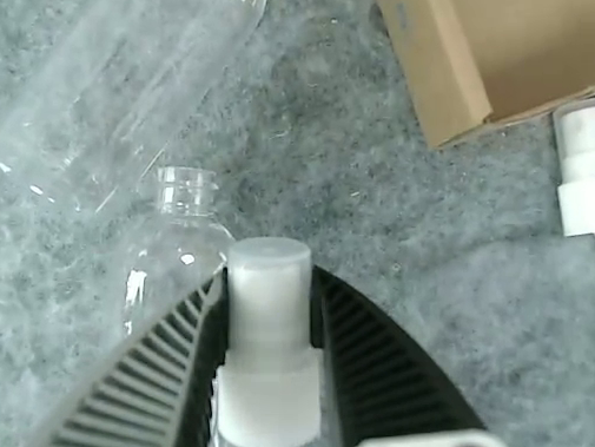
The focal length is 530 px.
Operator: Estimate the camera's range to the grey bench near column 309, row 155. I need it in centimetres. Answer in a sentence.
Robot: The camera is 17.2 cm from the grey bench near column 309, row 155.
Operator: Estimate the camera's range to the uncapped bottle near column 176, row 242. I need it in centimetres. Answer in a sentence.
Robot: The camera is 17.5 cm from the uncapped bottle near column 176, row 242.
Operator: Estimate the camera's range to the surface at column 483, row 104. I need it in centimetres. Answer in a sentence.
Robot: The camera is 12.3 cm from the surface at column 483, row 104.
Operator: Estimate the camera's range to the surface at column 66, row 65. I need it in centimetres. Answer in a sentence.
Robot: The camera is 17.8 cm from the surface at column 66, row 65.
